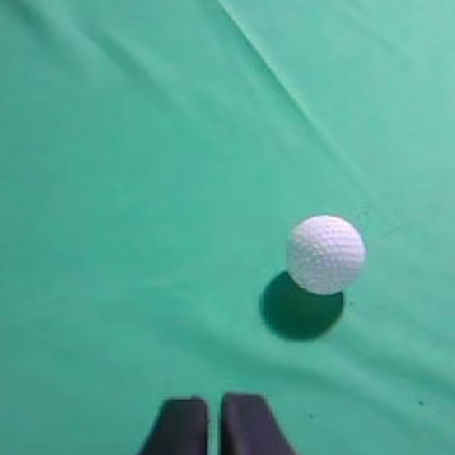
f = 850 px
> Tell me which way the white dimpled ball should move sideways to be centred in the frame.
Left
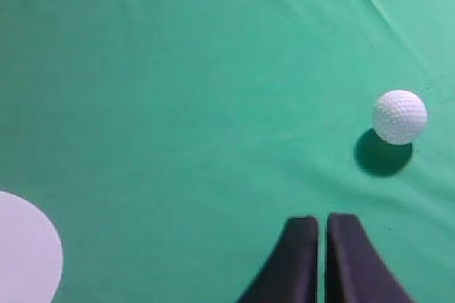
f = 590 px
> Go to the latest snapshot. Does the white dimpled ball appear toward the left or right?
Right
